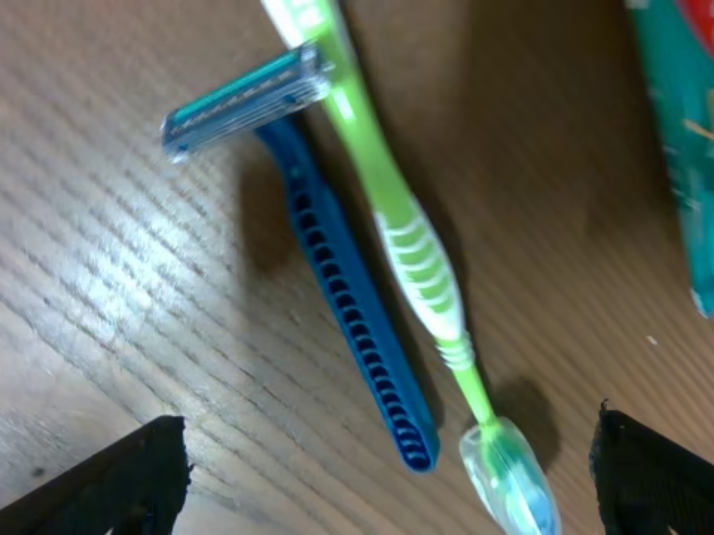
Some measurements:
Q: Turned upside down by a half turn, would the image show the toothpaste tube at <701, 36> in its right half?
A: no
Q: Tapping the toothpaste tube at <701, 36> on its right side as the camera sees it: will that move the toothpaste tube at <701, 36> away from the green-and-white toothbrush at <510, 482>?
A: no
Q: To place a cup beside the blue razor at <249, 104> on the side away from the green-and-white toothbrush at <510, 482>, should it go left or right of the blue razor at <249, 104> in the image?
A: left
